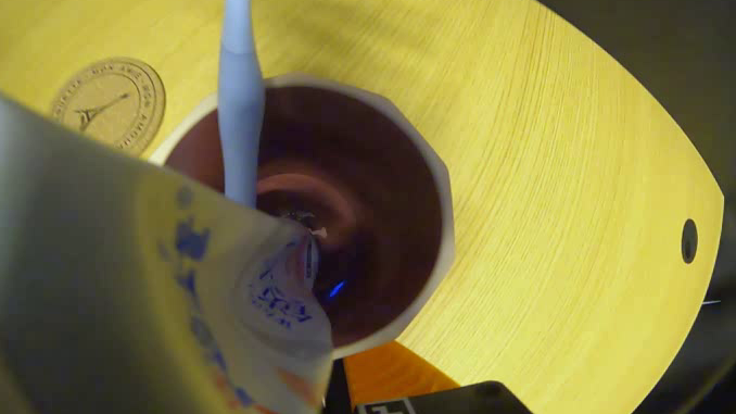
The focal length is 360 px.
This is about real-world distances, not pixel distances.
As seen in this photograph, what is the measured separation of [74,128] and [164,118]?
0.07 m

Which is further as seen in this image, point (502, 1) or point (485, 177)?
point (502, 1)

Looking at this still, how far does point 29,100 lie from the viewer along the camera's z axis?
147 millimetres

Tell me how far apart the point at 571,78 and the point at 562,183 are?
10.3 cm

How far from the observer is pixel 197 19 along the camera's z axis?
7.18 inches

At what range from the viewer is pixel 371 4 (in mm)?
208

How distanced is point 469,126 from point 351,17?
114mm

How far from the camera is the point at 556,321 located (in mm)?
193

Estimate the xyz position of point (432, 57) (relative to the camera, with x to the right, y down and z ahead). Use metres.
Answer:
(0.047, -0.108, 0.207)

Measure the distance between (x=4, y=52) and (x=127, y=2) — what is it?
0.14m

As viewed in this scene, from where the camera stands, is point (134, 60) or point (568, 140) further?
point (568, 140)

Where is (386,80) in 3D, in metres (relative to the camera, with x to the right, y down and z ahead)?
(0.014, -0.085, 0.198)

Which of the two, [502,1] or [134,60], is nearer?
[134,60]

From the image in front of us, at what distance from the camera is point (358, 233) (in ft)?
0.53

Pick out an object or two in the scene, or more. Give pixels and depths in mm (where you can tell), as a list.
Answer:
- coaster [111,103]: 163 mm
- toothbrush [241,29]
- cup [428,192]
- toothpaste tube [59,301]

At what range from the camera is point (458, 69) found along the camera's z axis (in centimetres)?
20.9

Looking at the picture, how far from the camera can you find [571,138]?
0.22 metres

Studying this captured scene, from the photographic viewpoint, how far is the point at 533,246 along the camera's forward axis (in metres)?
0.20
